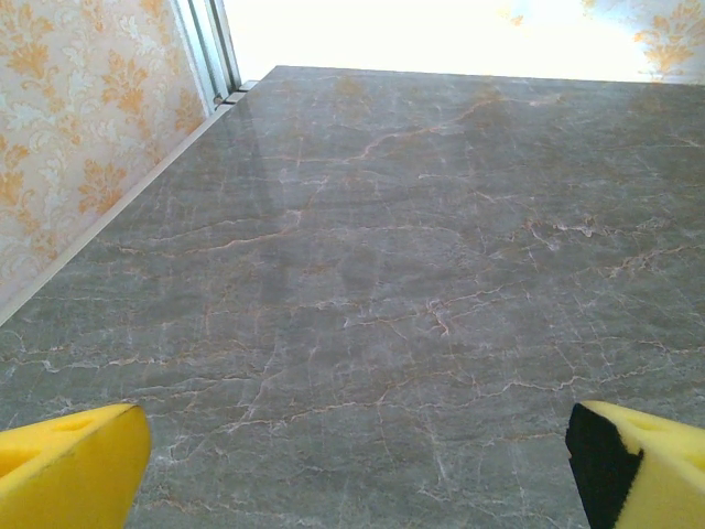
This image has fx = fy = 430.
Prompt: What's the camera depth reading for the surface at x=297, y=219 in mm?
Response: 276 mm

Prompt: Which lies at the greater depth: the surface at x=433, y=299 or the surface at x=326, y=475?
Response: the surface at x=433, y=299

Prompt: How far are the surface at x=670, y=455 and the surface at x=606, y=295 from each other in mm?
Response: 169 mm

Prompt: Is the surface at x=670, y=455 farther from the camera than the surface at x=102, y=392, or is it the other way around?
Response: the surface at x=102, y=392

